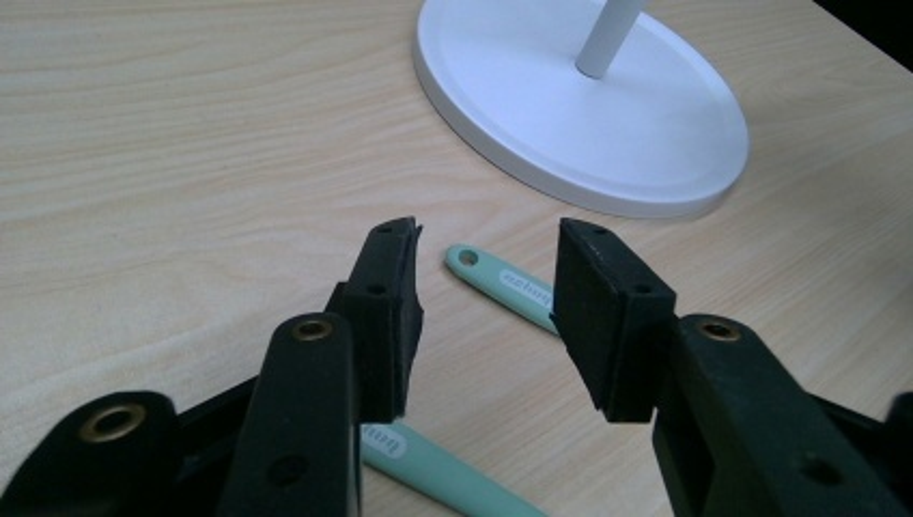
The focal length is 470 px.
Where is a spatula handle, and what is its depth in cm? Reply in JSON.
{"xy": [500, 283], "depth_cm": 18.0}
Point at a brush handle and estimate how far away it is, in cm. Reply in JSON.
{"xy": [431, 474], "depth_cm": 13.7}
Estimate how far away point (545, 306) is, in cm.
17.8
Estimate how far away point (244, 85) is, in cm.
21.5
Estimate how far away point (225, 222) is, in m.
0.174
